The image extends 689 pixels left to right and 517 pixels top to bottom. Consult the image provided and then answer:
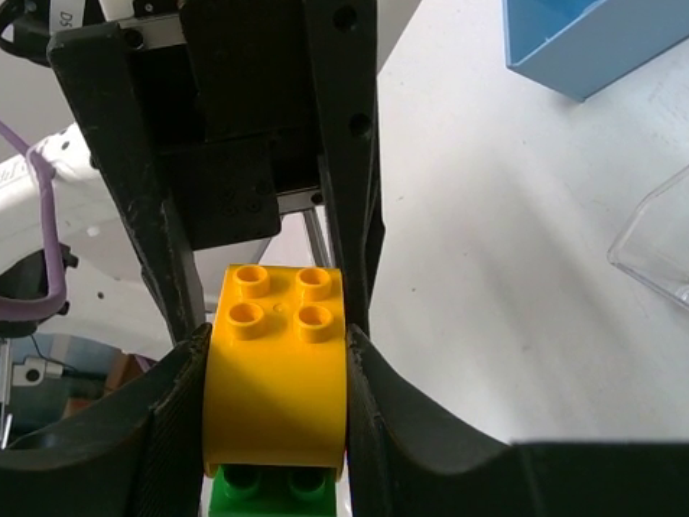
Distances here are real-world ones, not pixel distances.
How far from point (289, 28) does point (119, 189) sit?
0.075 meters

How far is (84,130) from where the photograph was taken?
17.2 centimetres

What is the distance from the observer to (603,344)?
378 millimetres

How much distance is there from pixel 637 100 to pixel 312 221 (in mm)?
503

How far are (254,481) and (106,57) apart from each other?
4.99 inches

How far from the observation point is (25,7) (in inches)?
8.89

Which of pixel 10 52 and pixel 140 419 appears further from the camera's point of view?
pixel 10 52

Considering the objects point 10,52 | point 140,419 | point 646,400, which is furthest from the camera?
point 646,400

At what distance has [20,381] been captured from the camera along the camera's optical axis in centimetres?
95.2

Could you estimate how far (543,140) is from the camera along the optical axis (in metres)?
0.467

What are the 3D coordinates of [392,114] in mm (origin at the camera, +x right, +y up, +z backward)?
(57, 174, -698)

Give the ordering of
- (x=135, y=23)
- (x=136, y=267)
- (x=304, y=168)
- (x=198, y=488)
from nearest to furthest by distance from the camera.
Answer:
(x=198, y=488), (x=135, y=23), (x=304, y=168), (x=136, y=267)

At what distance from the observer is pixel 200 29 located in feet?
0.576

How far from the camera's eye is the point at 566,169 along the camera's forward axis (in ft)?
1.441

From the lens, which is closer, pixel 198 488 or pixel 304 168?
pixel 198 488

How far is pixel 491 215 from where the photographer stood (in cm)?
50.0

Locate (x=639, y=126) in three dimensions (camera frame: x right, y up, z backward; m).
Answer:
(0.198, 0.089, -0.394)

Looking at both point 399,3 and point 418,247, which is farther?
point 399,3

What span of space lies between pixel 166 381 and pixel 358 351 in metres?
0.041

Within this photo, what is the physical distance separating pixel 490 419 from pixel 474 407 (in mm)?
20

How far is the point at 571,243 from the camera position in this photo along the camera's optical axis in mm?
420

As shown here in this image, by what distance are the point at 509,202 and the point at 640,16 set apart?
0.167m

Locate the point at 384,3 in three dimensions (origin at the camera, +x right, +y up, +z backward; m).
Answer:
(0.052, 0.331, -0.745)
